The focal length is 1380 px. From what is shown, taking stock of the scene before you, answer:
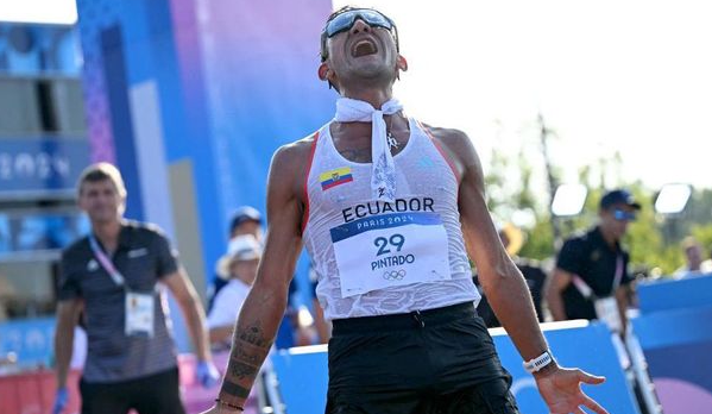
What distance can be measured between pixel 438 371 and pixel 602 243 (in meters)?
5.89

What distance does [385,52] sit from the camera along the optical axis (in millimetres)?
4117

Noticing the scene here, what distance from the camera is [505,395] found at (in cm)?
386

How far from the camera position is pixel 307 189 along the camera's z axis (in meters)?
4.03

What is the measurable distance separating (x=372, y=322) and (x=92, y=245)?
150 inches

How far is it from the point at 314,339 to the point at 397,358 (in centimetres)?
648

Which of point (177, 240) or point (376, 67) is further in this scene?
point (177, 240)

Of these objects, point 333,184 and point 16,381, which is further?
point 16,381

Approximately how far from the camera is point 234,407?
4.07m

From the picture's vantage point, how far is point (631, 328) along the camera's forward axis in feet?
25.9

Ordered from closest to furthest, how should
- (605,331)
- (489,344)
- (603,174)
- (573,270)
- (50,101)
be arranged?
(489,344) → (605,331) → (573,270) → (50,101) → (603,174)

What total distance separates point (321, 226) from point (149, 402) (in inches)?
138

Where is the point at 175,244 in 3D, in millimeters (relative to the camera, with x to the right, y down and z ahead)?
(-1653, 343, 12599)

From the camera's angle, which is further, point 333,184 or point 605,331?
point 605,331

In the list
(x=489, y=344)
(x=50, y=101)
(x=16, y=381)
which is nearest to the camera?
(x=489, y=344)

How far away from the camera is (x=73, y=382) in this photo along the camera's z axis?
10.6 m

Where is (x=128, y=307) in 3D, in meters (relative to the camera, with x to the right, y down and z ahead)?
(-1.20, 0.53, 7.26)

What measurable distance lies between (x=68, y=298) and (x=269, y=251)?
3.51 metres

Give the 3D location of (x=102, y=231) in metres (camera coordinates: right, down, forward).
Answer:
(-1.36, 0.13, 7.42)

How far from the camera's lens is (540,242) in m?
51.1

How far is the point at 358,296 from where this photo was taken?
389 cm

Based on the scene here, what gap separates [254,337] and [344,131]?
673 mm

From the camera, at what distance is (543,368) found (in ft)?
13.3
